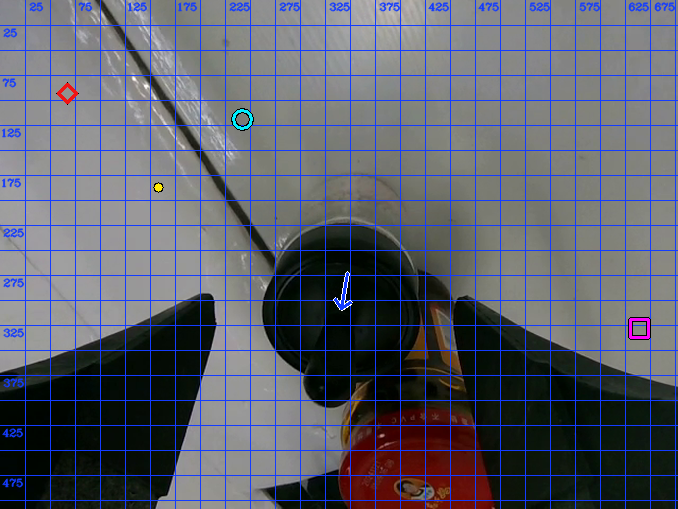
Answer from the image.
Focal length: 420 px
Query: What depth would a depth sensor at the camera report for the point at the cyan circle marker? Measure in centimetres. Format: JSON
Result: {"estimate_cm": 23.5}
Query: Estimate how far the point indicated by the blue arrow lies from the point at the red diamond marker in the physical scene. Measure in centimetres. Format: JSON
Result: {"estimate_cm": 20.8}
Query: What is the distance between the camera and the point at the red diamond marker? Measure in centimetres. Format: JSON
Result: {"estimate_cm": 23.4}
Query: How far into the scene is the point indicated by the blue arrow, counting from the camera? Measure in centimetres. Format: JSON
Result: {"estimate_cm": 15.4}
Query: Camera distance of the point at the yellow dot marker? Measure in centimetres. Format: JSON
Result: {"estimate_cm": 25.2}
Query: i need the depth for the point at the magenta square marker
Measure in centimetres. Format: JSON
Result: {"estimate_cm": 27.4}
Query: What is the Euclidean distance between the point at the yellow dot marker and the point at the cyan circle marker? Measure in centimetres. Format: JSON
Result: {"estimate_cm": 6.8}
